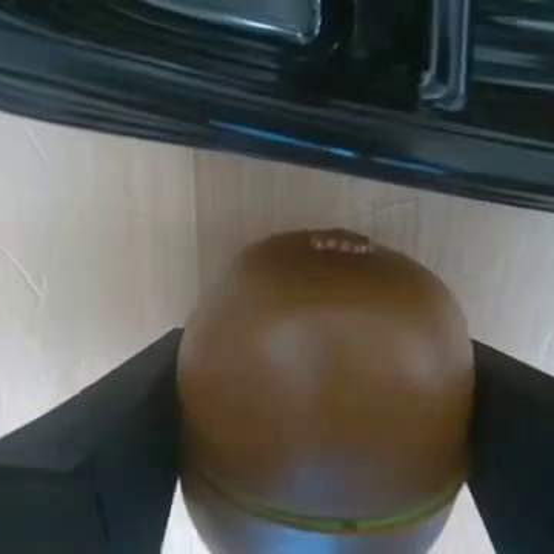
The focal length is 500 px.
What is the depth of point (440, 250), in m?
0.105
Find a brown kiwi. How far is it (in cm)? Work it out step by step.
Pixel: (327, 354)
Edges: (177, 390), (473, 390)
Apparent span = 473 - 177 = 296 px
Actual span ≈ 4.9 cm
Distance from the camera = focal length × actual span / apparent span = 500 × 4.9 / 296 = 8.3 cm
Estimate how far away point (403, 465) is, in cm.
7.9
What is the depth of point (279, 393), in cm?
7.8
